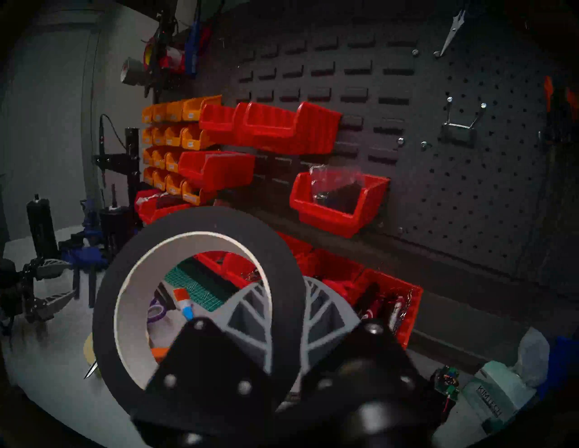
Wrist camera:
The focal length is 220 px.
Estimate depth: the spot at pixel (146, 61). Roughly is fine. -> Somewhere near 62 cm.
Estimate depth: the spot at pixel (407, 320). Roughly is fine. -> Somewhere near 28 cm.
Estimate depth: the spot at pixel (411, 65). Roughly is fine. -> Somewhere near 32 cm.
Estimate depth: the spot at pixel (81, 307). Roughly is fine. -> Somewhere near 39 cm.
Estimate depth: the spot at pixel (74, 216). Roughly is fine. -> Somewhere near 178 cm.
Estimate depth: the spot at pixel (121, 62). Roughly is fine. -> Somewhere near 124 cm.
